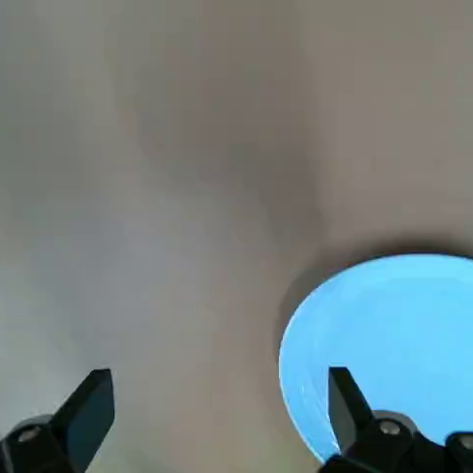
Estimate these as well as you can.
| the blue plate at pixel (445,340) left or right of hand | right |
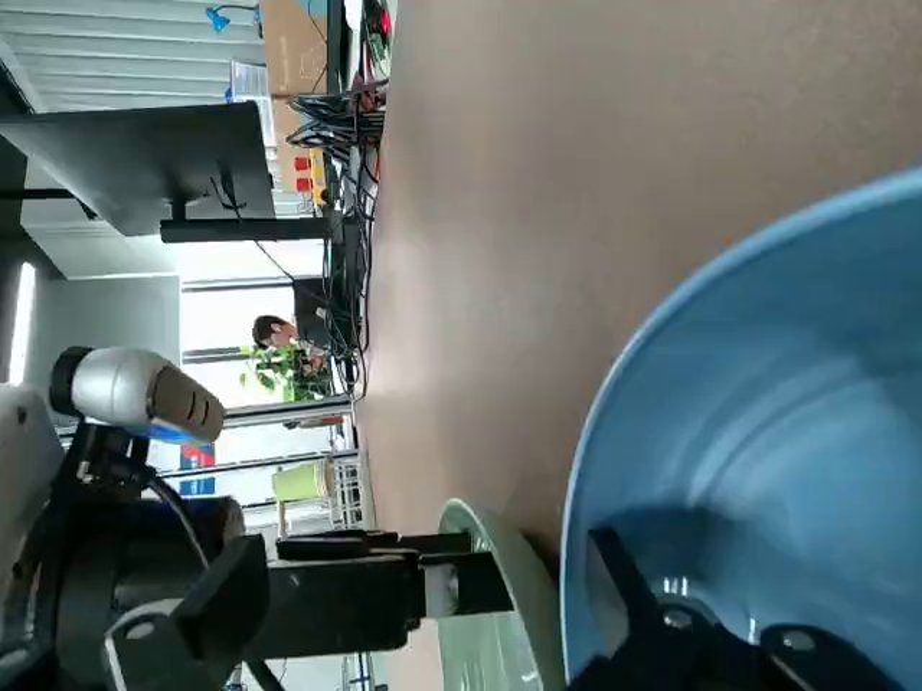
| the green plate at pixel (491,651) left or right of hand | right |
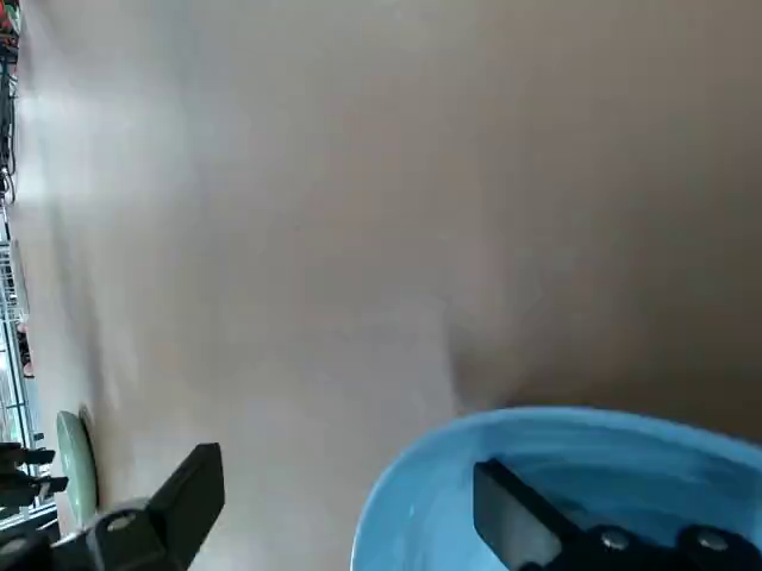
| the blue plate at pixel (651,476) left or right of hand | right |
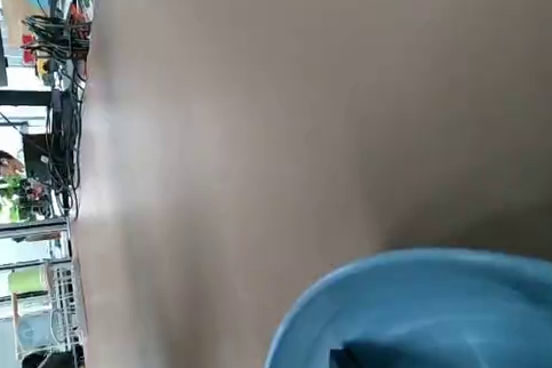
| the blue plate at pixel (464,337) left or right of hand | right |
